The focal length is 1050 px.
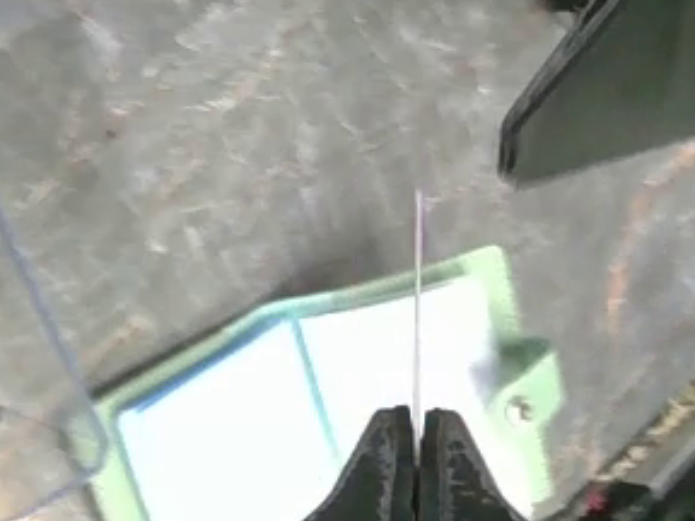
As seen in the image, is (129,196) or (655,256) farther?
(655,256)

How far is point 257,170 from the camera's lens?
1.137 ft

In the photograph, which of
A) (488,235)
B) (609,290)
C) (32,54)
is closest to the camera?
(32,54)

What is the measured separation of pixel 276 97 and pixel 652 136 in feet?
0.532

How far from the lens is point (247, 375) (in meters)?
0.341

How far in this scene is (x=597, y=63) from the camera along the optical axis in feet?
0.653

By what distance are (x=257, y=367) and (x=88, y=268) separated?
66mm

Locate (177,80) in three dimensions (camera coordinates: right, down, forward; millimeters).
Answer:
(-51, -54, 324)

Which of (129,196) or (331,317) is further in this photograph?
(331,317)

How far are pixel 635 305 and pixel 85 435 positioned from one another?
29.3 centimetres

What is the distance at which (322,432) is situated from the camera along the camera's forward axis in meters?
0.362

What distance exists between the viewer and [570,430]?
471mm

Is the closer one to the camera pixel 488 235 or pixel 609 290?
pixel 488 235

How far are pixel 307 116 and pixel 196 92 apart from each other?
4.5 centimetres

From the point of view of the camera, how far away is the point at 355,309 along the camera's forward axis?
362mm

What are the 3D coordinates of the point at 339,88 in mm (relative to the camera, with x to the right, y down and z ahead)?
(-2, -60, 367)

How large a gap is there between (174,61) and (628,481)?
12.48 inches

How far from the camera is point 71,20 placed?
0.301 m

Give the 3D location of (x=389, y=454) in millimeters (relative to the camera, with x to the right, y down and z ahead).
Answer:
(5, 22, 120)

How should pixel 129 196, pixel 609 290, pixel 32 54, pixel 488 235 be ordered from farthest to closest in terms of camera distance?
pixel 609 290 > pixel 488 235 > pixel 129 196 > pixel 32 54

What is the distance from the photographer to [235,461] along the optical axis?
0.342 m

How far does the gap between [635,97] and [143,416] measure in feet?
0.597

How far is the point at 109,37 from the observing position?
30.9 centimetres
